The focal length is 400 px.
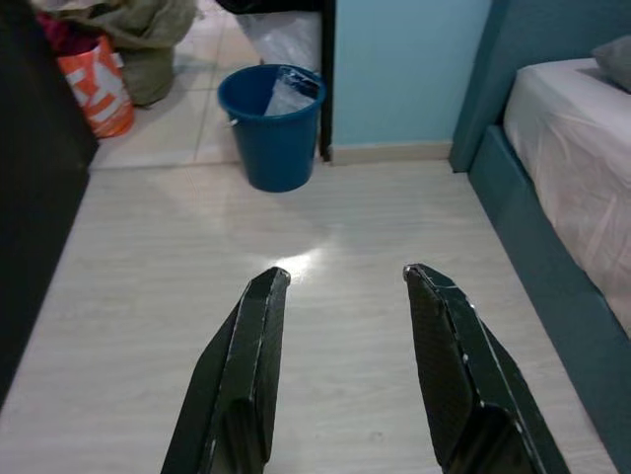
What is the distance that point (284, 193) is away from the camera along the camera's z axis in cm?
121.7

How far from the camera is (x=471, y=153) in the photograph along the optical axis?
1.21 metres

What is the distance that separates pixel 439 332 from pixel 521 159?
102.7 cm

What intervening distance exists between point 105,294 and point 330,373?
0.56 m

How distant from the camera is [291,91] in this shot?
115.7 cm

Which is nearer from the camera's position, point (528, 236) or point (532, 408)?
point (532, 408)

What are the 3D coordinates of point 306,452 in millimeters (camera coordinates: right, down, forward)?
(-21, 395, 755)

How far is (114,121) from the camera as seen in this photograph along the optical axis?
4.459 ft

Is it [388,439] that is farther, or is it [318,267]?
[318,267]

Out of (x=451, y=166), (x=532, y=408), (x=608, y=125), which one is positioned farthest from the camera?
(x=451, y=166)

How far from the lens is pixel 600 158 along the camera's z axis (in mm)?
748

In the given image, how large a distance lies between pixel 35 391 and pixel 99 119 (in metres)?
0.85

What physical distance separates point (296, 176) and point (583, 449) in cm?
90.7

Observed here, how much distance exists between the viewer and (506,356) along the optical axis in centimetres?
7.5

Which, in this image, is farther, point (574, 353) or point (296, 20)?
point (296, 20)

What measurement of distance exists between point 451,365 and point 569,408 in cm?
93.2

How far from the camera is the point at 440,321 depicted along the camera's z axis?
84 millimetres

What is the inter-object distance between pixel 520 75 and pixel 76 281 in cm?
119.2

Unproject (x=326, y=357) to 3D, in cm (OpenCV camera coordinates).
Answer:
(2.0, 25.5, 87.2)

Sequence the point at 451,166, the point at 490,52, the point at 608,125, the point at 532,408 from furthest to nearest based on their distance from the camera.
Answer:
1. the point at 451,166
2. the point at 490,52
3. the point at 608,125
4. the point at 532,408

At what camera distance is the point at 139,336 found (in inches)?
35.39

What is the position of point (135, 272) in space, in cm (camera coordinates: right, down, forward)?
(-44.9, 8.4, 101.0)

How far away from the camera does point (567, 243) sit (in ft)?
2.68
